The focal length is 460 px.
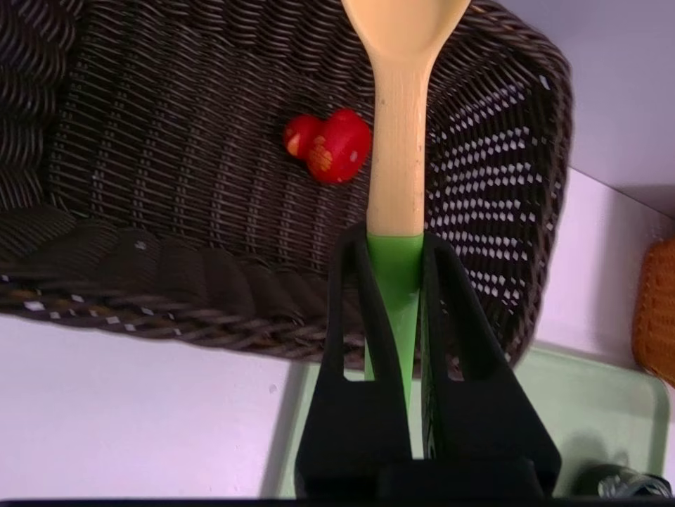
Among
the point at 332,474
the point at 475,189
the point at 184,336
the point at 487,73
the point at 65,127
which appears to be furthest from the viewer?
the point at 475,189

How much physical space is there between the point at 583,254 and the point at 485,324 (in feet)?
1.249

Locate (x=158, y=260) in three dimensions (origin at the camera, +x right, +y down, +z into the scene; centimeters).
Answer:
(-8.4, 0.3, 21.7)

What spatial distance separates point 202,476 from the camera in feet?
0.894

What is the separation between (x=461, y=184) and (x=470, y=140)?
0.100ft

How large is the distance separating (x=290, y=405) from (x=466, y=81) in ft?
0.777

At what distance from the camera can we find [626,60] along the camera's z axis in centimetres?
26.0

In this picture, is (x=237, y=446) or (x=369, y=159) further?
(x=369, y=159)

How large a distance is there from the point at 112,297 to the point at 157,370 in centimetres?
11.1

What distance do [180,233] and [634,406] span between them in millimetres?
449

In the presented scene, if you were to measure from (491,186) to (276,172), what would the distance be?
137 millimetres

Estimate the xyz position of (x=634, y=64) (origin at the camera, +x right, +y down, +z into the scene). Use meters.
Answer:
(0.177, -0.113, 0.261)

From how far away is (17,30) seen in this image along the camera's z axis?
208mm

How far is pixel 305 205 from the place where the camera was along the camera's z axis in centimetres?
29.5

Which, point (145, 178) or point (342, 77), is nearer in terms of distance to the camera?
point (145, 178)

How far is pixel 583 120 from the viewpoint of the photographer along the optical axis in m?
0.331

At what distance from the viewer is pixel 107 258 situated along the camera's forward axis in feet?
0.656

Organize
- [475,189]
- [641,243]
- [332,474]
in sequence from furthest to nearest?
1. [641,243]
2. [475,189]
3. [332,474]

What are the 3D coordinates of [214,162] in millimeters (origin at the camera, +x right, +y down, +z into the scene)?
(-73, -55, 275)

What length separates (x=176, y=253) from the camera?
23.7 centimetres

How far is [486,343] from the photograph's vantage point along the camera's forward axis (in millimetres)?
90

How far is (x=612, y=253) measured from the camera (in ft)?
1.424

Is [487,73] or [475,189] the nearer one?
[487,73]
